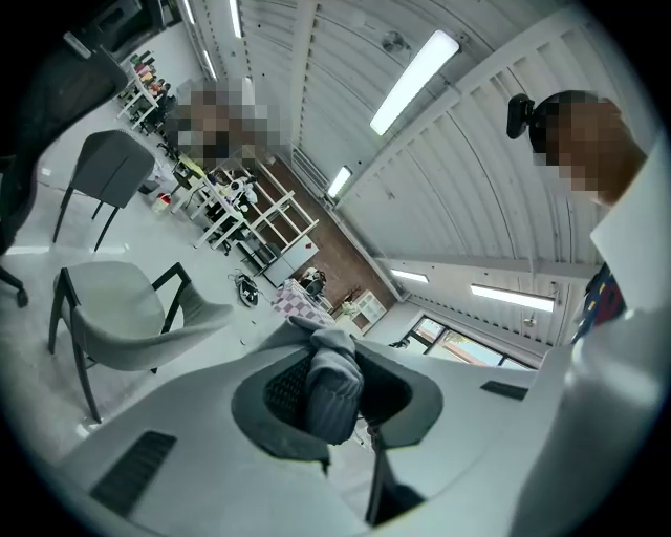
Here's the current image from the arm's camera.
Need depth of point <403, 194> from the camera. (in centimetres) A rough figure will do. 246
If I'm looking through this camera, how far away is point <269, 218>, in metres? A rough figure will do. 4.31
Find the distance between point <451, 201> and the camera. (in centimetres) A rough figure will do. 179
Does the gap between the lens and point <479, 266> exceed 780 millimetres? yes
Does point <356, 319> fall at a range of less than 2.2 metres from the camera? no
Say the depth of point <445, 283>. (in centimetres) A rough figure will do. 329
